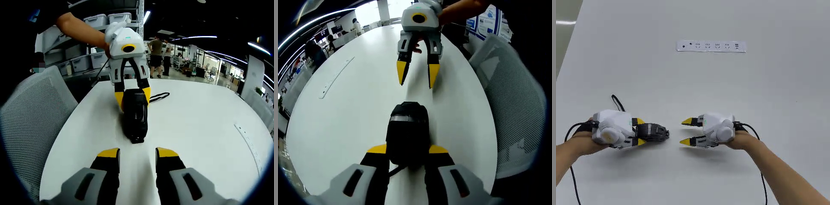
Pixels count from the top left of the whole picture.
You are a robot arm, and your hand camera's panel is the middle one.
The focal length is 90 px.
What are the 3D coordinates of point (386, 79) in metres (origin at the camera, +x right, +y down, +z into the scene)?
(-0.074, -0.074, 0.250)

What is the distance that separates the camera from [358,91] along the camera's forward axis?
232mm

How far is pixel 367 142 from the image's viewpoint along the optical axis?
6.08 inches

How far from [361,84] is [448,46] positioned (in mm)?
466

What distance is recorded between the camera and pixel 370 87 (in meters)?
0.236

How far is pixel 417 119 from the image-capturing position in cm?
8.9

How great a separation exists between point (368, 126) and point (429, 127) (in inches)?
5.00

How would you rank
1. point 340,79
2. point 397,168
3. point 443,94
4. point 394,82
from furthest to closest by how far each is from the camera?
point 340,79, point 394,82, point 443,94, point 397,168

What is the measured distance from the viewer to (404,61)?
16.2 cm

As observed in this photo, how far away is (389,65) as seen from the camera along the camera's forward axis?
11.37 inches

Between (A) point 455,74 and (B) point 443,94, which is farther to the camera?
(A) point 455,74

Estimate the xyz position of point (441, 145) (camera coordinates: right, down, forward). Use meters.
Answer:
(0.055, 0.076, 0.149)

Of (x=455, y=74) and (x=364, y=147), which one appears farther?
(x=455, y=74)

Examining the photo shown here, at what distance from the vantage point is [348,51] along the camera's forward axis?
48.5cm

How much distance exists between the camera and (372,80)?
0.251 metres

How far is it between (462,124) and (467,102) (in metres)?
0.064

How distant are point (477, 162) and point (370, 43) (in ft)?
2.645

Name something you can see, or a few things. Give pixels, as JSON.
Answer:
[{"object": "chair", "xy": [518, 107]}]
